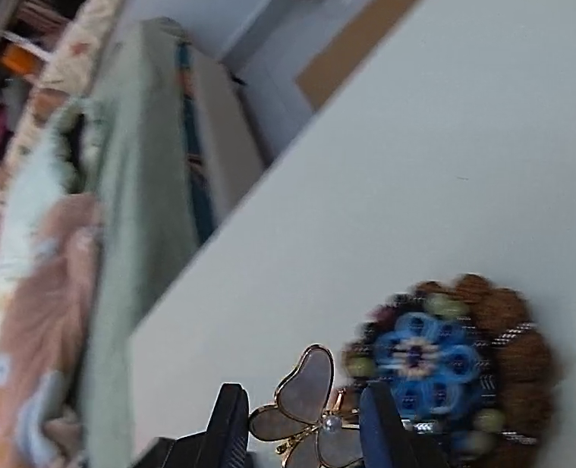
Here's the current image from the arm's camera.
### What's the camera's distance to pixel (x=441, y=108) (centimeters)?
22.2 cm.

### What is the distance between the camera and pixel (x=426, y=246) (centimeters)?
19.9 cm.

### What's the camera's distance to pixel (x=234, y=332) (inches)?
11.4 in.

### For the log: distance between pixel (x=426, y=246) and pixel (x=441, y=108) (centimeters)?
7.5 cm.

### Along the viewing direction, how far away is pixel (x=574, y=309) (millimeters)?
136 mm.

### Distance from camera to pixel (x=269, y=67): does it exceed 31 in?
Yes.

